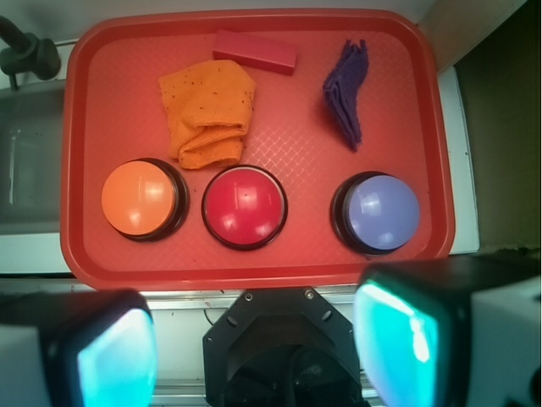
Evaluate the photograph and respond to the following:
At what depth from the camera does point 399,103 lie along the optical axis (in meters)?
0.310

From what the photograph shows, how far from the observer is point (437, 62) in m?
0.301

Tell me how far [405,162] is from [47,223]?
1.351 ft

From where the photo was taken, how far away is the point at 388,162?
1.002ft

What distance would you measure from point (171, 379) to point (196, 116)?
0.279m

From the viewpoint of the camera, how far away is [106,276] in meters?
0.286

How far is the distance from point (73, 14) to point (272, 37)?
0.230m

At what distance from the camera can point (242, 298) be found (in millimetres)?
279

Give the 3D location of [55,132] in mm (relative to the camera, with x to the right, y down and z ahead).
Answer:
(-239, -88, 315)

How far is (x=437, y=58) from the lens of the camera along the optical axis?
300 millimetres

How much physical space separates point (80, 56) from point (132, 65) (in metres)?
0.059

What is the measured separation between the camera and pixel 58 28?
0.303 m

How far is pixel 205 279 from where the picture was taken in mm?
283

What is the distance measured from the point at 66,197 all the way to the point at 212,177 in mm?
156

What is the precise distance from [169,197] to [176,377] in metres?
0.197

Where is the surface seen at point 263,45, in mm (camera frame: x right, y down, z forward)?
(7, -180, 304)

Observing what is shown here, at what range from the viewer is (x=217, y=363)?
0.265 metres

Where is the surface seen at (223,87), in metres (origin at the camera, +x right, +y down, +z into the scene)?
(-0.034, -0.123, 0.283)
